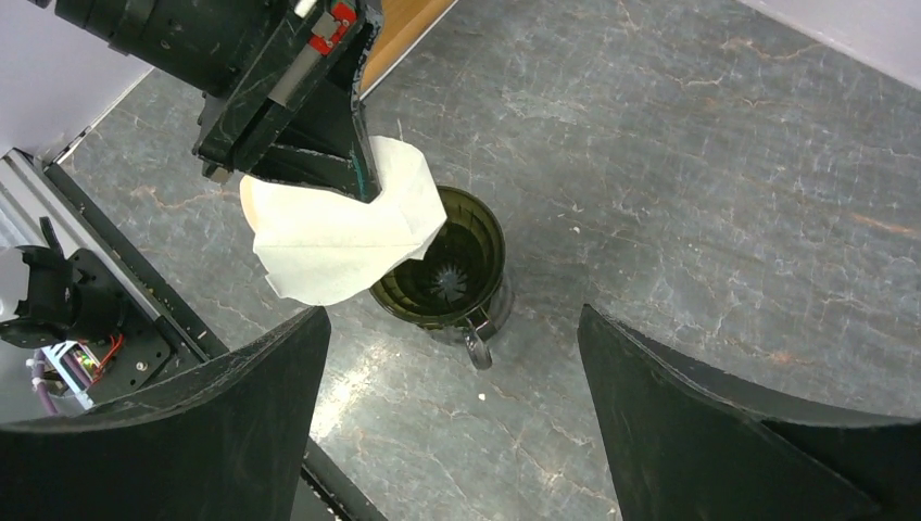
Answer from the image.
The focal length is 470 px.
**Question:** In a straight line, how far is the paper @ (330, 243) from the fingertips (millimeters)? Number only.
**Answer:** 129

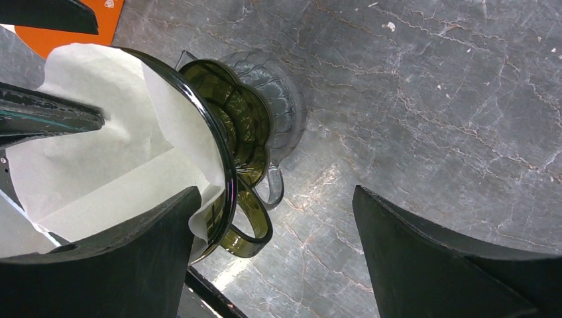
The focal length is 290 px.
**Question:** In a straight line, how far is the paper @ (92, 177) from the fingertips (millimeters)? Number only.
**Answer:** 92

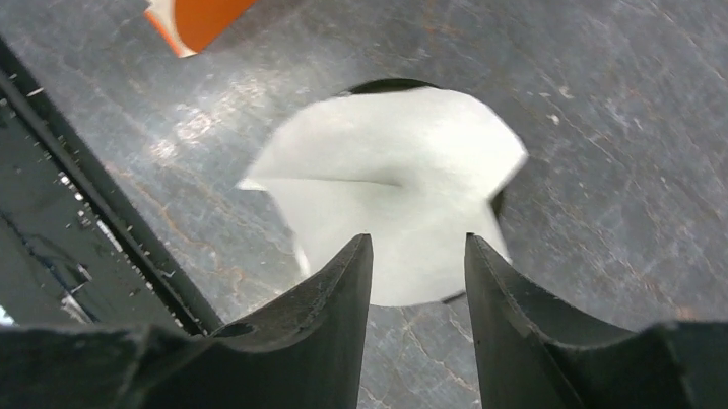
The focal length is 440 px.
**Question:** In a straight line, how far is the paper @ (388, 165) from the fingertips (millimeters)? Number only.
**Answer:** 49

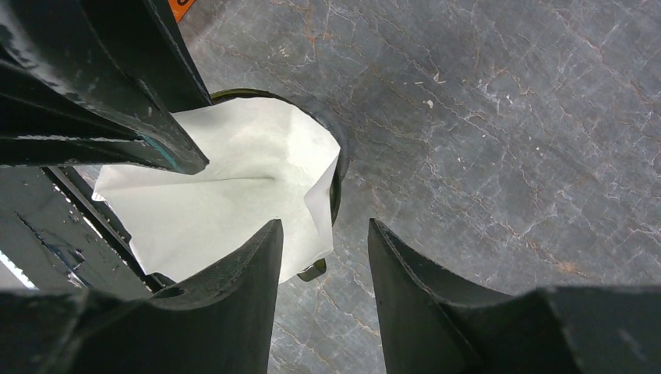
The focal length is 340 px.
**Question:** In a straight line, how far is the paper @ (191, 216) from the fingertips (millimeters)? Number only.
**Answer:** 72

